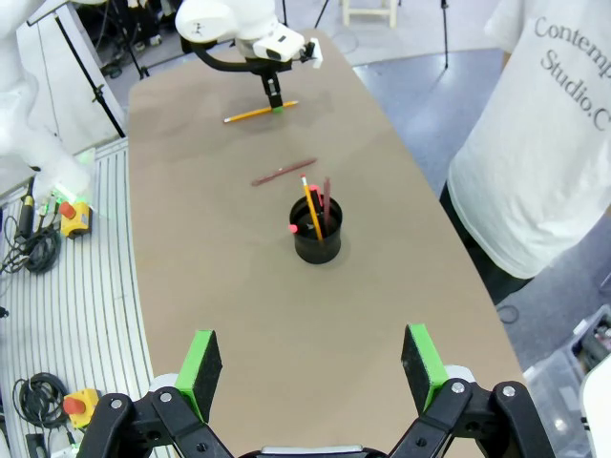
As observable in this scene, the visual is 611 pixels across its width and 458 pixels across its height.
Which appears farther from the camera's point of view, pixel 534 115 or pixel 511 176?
pixel 511 176

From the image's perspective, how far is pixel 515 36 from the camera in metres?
0.488

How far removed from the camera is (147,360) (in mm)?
677

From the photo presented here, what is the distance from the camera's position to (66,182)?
0.818 m

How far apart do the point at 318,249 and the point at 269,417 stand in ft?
0.925

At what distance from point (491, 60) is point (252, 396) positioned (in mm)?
2863

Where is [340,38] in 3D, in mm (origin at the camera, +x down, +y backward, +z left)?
(-1523, -2355, -266)

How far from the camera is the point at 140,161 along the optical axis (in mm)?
742

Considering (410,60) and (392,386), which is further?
(410,60)

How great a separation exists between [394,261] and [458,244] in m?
0.129

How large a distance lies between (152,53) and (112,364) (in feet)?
8.829

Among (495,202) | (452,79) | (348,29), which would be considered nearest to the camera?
(495,202)

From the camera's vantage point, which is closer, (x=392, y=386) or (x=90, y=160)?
(x=392, y=386)

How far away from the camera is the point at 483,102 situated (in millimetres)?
2027

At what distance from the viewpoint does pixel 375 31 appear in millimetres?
2393

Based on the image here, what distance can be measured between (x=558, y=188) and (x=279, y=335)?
1.741 ft

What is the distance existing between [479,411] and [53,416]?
0.919 m

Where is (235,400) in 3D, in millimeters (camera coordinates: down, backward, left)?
(263, -512, 113)

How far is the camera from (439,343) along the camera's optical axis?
52.7 cm

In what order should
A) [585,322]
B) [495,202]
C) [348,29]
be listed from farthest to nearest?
[348,29] → [585,322] → [495,202]

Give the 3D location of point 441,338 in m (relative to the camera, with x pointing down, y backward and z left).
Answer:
(0.167, -0.532, -0.226)

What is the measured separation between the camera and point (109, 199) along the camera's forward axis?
0.866 meters

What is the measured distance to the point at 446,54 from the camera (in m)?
2.159
